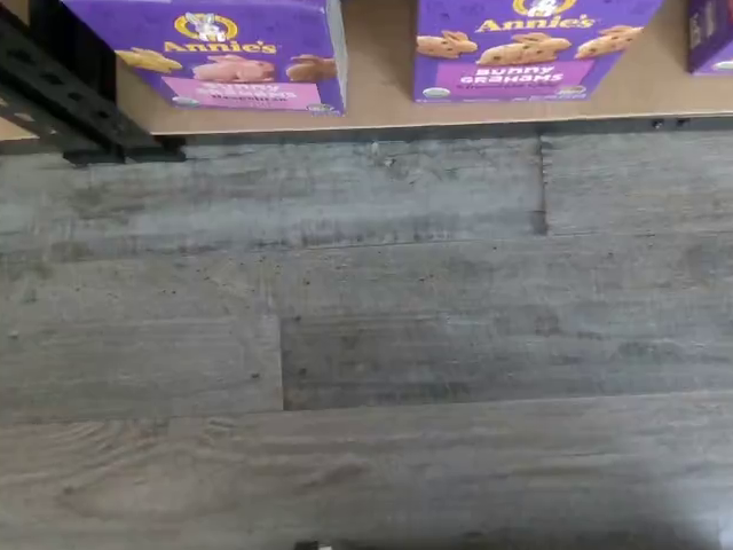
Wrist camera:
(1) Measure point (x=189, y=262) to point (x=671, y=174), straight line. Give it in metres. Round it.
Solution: Best guess: 0.43 m.
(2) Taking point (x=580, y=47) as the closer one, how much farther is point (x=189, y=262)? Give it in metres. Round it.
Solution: 0.17 m behind.
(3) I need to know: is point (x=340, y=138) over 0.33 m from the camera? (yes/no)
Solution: yes
